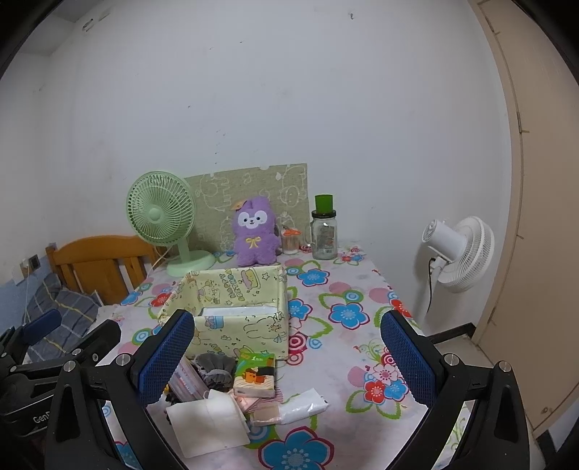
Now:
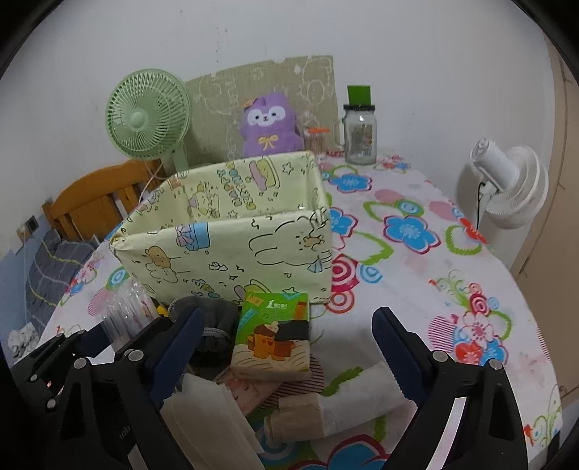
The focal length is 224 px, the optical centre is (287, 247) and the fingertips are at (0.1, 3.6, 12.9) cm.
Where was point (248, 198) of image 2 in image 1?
[239, 293]
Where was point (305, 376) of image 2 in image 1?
[272, 394]
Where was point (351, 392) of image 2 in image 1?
[295, 402]
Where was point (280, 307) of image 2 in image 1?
[259, 360]
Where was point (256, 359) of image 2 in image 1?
[246, 383]
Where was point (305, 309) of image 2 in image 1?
[273, 361]
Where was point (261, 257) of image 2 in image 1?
[249, 334]
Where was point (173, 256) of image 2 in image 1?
[201, 331]
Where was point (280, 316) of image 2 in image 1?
[259, 364]
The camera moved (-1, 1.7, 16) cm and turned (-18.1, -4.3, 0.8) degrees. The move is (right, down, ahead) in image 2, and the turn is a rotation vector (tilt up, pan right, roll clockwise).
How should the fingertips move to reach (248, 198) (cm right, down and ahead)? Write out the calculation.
Same point in image 1: (239, 293)
Lens distortion: too large to triangulate
Depth by eye ≈ 28.5 cm
Right of the camera ≈ -5.2 cm
Down from the camera ≈ -6.5 cm
From the fingertips = (right, down, depth) − fingertips = (-5.2, -6.5, 28.5) − (0.1, 3.6, 12.9) = (-5.3, -10.1, 15.6) cm
Between the fingers? no
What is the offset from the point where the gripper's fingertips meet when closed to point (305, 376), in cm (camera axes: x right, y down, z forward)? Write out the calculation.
Same point in image 1: (272, 394)
Lens distortion: too large to triangulate
Depth by eye ≈ 13.2 cm
Right of the camera ≈ 1.2 cm
Down from the camera ≈ 8.7 cm
From the fingertips = (right, down, depth) − fingertips = (1.2, 8.7, 13.2) − (0.1, 3.6, 12.9) = (1.1, 5.1, 0.3) cm
Between the fingers? no
